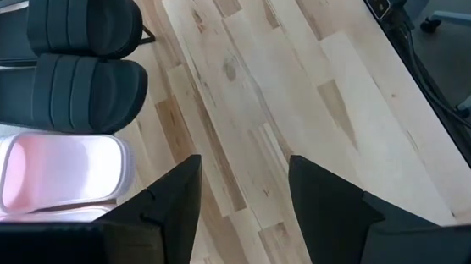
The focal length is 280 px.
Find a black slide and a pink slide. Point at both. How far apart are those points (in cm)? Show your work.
Black slide: at (77, 95), depth ≈ 31.6 cm
Pink slide: at (34, 171), depth ≈ 33.1 cm
Gap in the image plane ≈ 11.0 cm
Depth gap = 33.1 - 31.6 = 1.5 cm
Total distance = √(gap in the image plane² + depth gap²) = √(11.0² + 1.5²) = 11.1 cm
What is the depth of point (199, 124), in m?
0.485
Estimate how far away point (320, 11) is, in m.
0.467
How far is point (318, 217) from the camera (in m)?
0.081
